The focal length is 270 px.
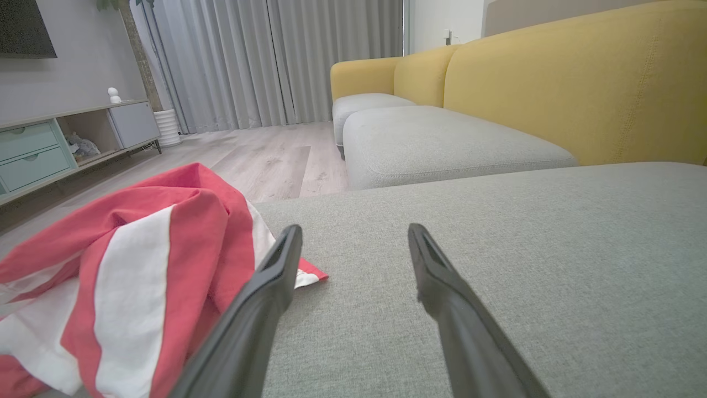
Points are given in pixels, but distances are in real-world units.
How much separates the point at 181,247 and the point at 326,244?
0.150 m

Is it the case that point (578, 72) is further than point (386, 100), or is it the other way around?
point (386, 100)

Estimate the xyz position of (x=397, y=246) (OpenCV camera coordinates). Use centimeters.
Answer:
(4.4, 3.7, 28.4)

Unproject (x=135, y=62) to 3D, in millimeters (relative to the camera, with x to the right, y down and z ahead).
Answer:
(-2312, -1568, 2710)

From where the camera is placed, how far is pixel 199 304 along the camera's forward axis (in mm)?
173

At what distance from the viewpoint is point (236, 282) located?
8.03 inches

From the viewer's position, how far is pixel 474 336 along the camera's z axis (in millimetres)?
62

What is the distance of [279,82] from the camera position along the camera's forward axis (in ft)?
11.046

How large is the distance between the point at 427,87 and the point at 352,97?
825 mm

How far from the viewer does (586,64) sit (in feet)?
2.202

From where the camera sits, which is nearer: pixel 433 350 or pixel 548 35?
pixel 433 350

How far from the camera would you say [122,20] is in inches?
98.53

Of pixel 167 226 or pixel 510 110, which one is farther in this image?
pixel 510 110

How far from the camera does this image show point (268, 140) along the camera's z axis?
2763 mm

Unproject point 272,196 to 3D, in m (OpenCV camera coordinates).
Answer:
(-0.432, -0.077, 1.406)

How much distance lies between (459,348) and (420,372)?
0.423 feet

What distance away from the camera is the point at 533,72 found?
0.857 metres

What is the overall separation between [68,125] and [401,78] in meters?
2.679

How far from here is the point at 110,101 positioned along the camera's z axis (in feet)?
7.752

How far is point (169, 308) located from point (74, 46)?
3164 millimetres

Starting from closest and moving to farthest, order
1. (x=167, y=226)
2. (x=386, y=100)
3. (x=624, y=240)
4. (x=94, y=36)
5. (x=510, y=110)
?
(x=167, y=226) → (x=624, y=240) → (x=510, y=110) → (x=386, y=100) → (x=94, y=36)

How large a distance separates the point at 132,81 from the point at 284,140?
5.611 feet

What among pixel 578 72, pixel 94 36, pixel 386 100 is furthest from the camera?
pixel 94 36
